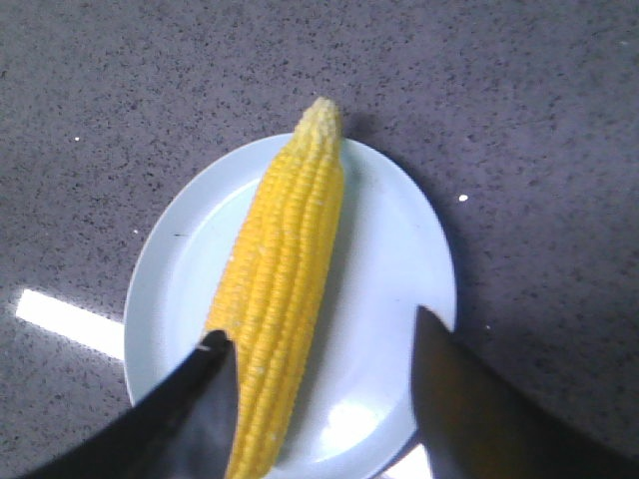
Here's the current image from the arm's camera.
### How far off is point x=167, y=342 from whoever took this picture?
10.9 inches

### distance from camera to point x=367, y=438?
8.4 inches

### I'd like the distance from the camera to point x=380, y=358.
8.9 inches

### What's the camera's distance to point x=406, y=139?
10.2 inches

